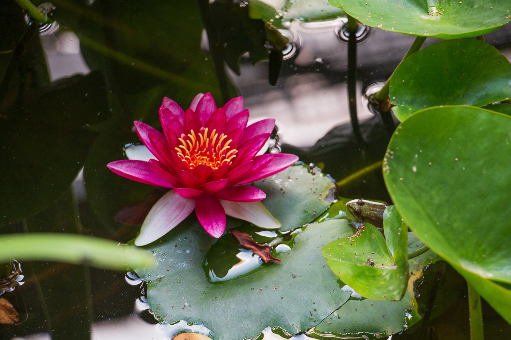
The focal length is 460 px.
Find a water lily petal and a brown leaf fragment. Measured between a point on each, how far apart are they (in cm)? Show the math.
Water lily petal: pixel (138, 172), depth ≈ 28.6 cm
Brown leaf fragment: pixel (255, 246), depth ≈ 27.6 cm
Offset across the image ≈ 8.6 cm
Depth offset = 28.6 − 27.6 = 1.0 cm
Straight-line distance = √(offset across the image² + depth offset²) = √(8.6² + 1.0²) = 8.7 cm
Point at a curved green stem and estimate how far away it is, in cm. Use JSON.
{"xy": [387, 83], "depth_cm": 33.3}
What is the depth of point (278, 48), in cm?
38.0
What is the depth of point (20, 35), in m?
0.388
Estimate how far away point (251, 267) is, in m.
0.273
